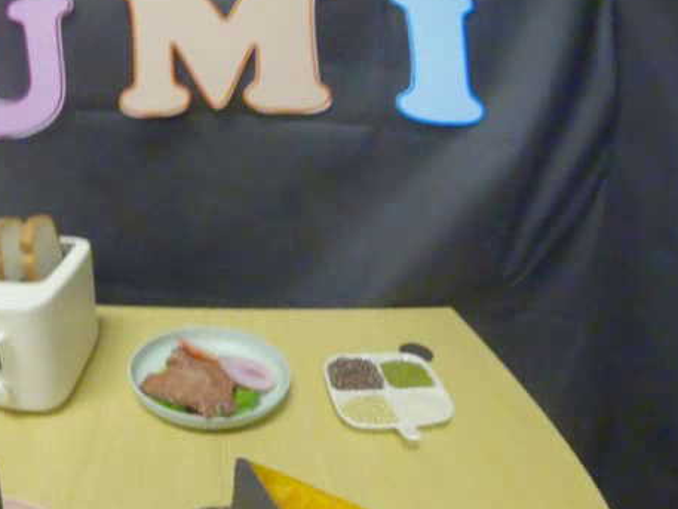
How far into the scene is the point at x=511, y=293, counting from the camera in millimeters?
around 996 mm
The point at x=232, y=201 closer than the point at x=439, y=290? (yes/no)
yes
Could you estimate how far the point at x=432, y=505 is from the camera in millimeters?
around 473 mm
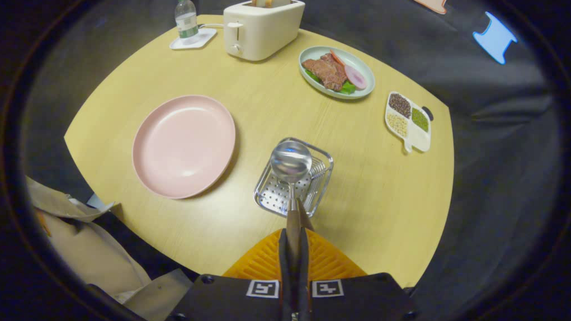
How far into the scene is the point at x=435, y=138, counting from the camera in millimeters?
around 417 mm
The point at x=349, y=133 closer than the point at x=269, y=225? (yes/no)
no
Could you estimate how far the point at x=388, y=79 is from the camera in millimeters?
around 464 mm
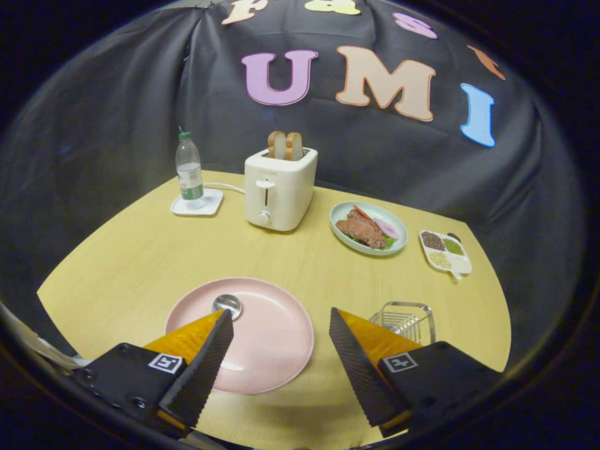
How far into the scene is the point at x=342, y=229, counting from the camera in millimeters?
around 471 mm
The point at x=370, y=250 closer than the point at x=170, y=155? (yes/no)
yes
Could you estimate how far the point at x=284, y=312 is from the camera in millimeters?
around 289 mm
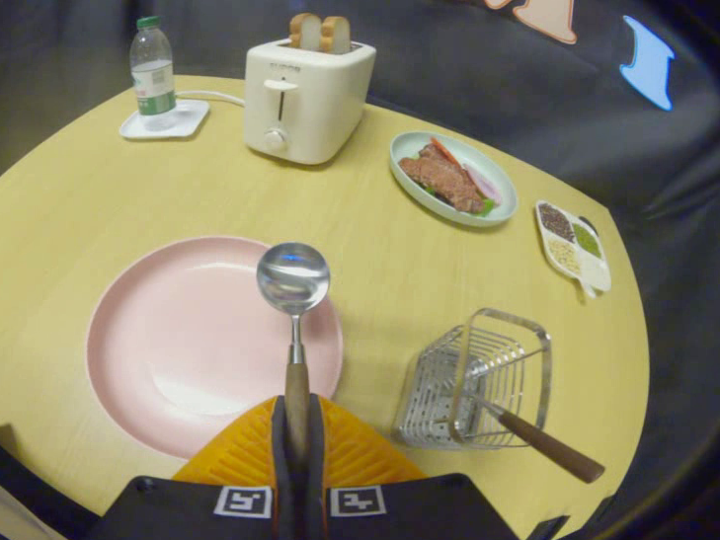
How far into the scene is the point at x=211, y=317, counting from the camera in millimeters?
around 257 mm
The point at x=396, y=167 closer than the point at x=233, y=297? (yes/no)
no
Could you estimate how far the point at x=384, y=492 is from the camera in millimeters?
around 64 mm
